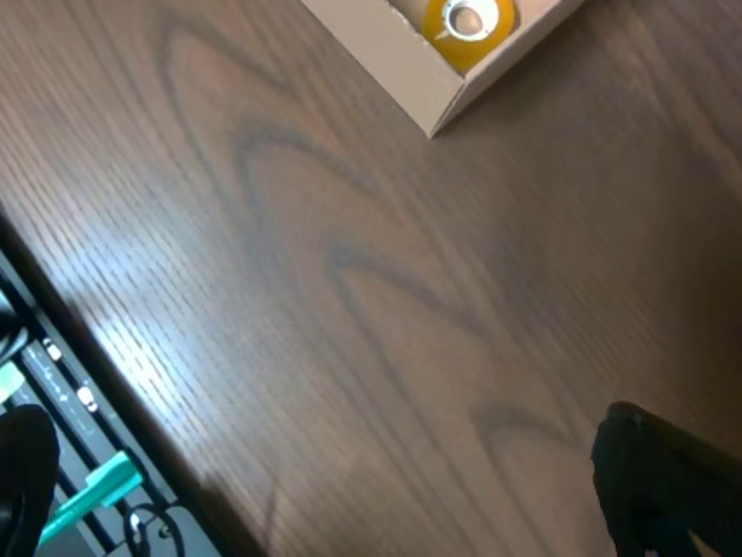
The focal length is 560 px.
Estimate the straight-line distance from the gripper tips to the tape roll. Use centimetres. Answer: 33.8
